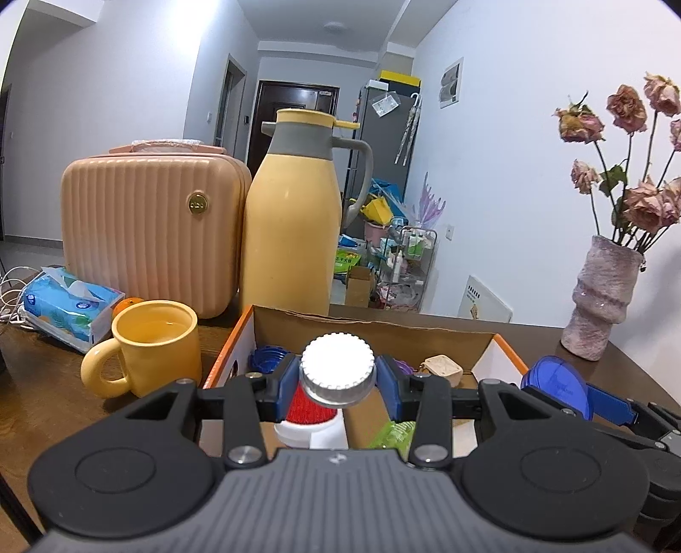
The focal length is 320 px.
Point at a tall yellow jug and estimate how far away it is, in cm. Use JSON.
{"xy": [294, 225], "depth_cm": 39.6}
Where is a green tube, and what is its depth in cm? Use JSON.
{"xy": [394, 434], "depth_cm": 25.9}
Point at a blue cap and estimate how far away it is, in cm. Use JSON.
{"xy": [266, 357], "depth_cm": 36.1}
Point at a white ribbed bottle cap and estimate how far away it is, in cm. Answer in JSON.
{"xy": [339, 370], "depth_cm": 14.2}
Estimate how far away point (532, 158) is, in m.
1.04
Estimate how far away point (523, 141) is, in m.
1.09
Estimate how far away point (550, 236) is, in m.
0.94
